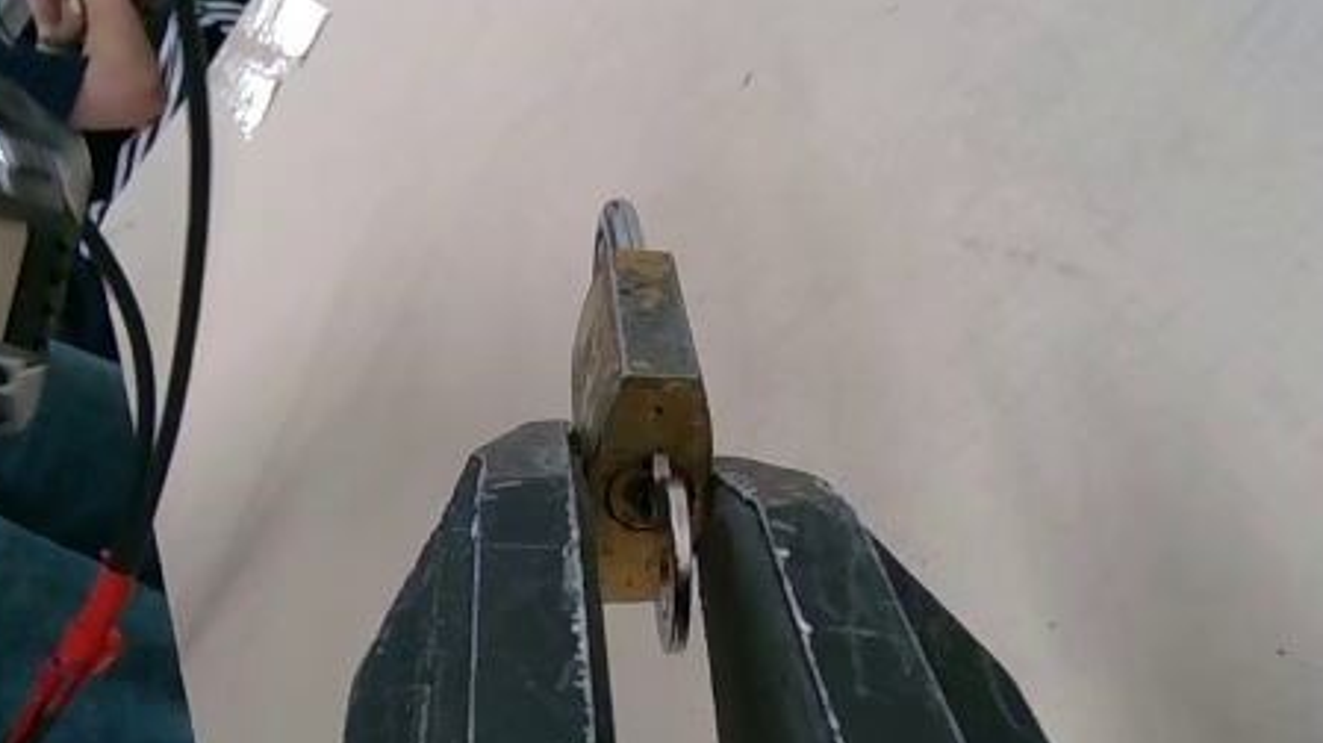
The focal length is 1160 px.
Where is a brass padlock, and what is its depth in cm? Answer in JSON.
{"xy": [637, 361], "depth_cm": 9.2}
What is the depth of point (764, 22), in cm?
25.6
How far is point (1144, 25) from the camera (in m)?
0.180
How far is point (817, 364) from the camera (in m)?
0.203
